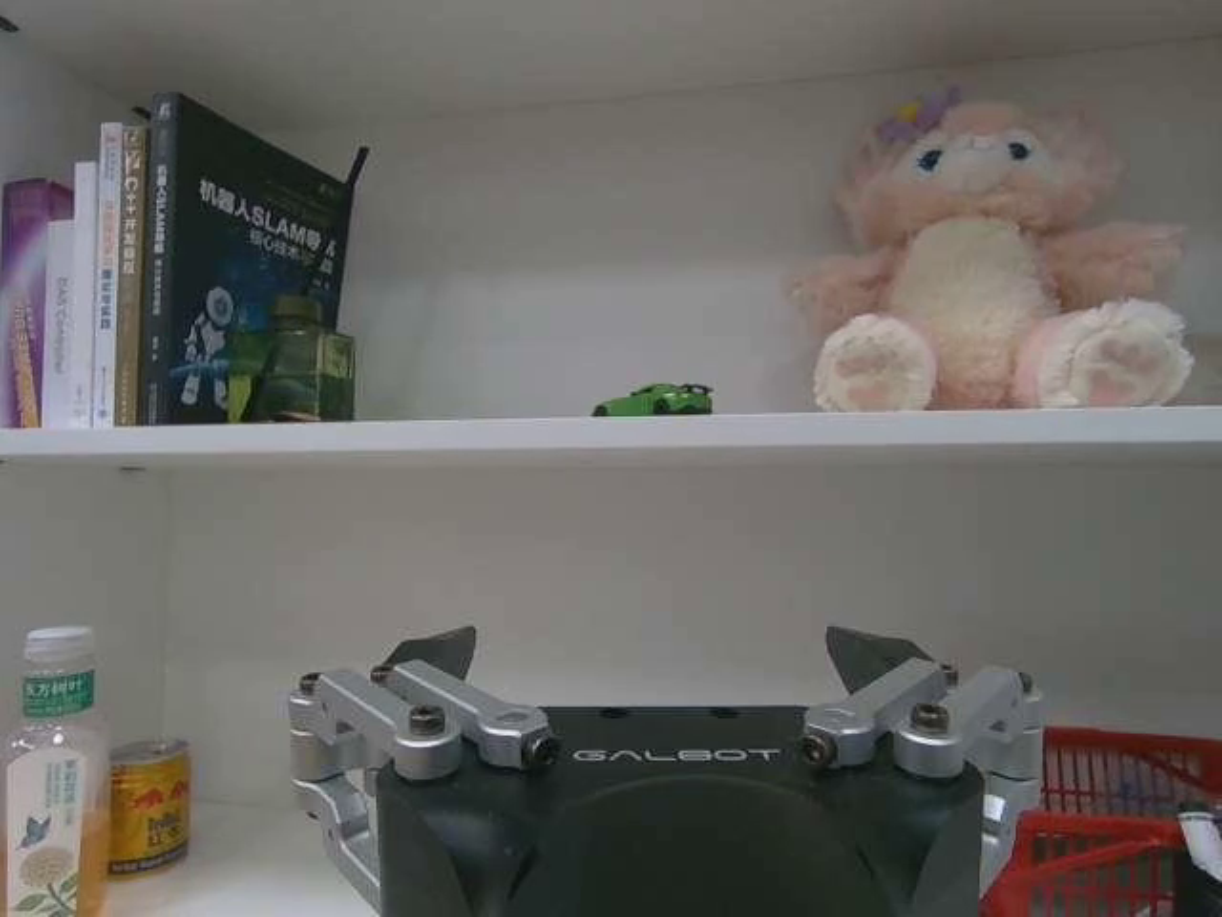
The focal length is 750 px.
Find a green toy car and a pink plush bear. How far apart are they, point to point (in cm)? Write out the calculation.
Green toy car: pixel (655, 398), depth ≈ 45.7 cm
Pink plush bear: pixel (995, 268), depth ≈ 49.5 cm
Offset across the image ≈ 24.5 cm
Depth offset = 49.5 − 45.7 = 3.8 cm
Total distance = √(offset across the image² + depth offset²) = √(24.5² + 3.8²) = 24.8 cm
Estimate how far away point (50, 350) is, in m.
0.575
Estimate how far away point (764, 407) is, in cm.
64.7
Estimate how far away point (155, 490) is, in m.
0.736
